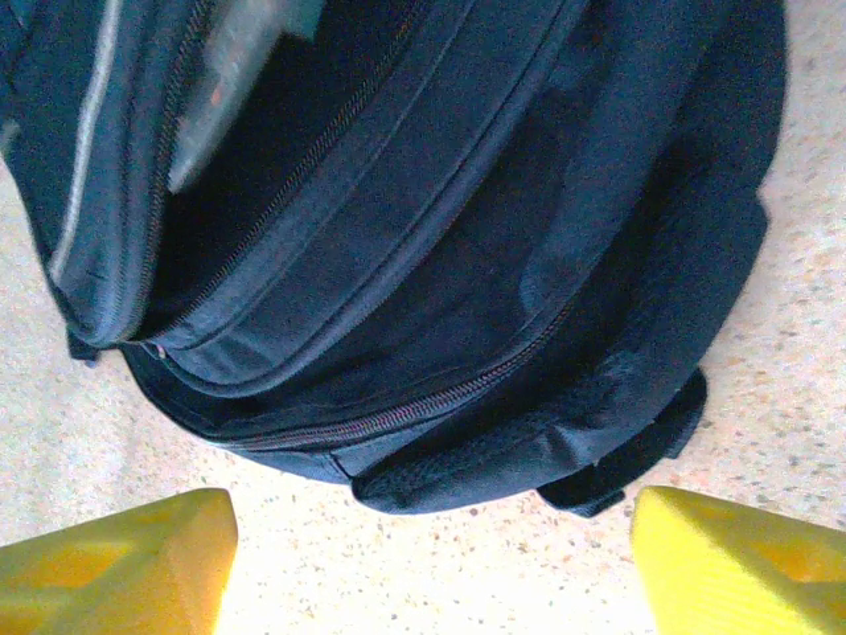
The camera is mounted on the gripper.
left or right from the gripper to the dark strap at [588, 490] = Right
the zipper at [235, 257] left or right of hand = Left
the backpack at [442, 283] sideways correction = Right by 0.3 centimeters
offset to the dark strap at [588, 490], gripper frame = Right by 5.2 centimeters, down by 5.3 centimeters, forward by 6.0 centimeters
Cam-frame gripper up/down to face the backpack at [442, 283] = Up
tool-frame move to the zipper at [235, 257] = Left by 5.7 centimeters, up by 2.2 centimeters, forward by 7.7 centimeters
